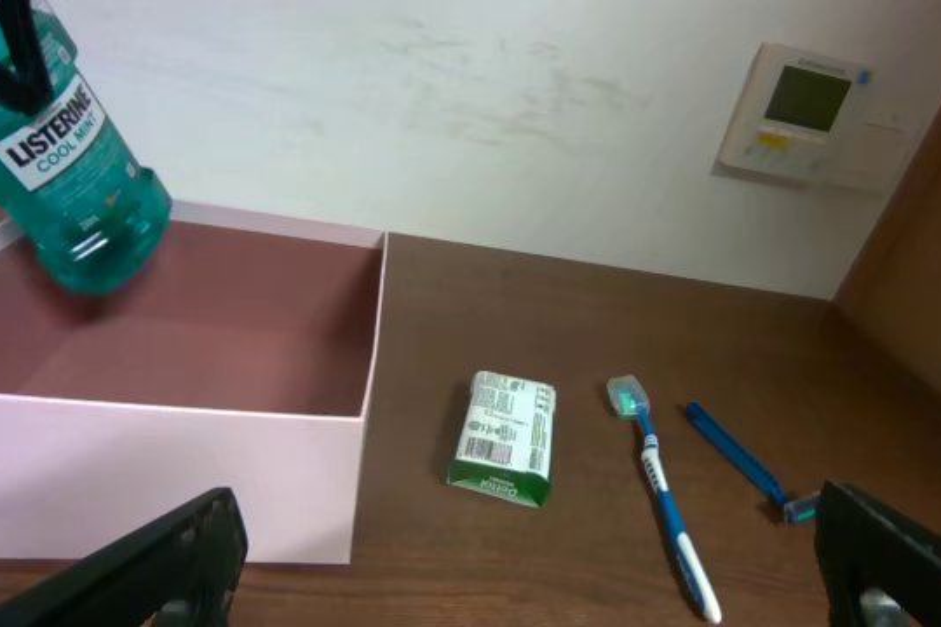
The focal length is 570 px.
<question>how much to move the arm left or right and up or down so it lines up with the teal bottle at (49, 159)
a) 21 cm to the left, 3 cm up
b) 21 cm to the right, 3 cm down
c) 21 cm to the left, 3 cm down
d) 21 cm to the right, 3 cm up</question>
<answer>a</answer>
<question>How far does the TCP still need to travel forward to reach the level of the teal bottle at (49, 159)?
a) 19 cm
b) 31 cm</question>
<answer>a</answer>
<question>Is the box at (176, 389) further left than the gripper is?
a) Yes
b) No</question>
<answer>a</answer>
<question>Along the tool's pointing axis, how far past the tip is the box at (176, 389)?
a) 15 cm
b) 22 cm</question>
<answer>b</answer>
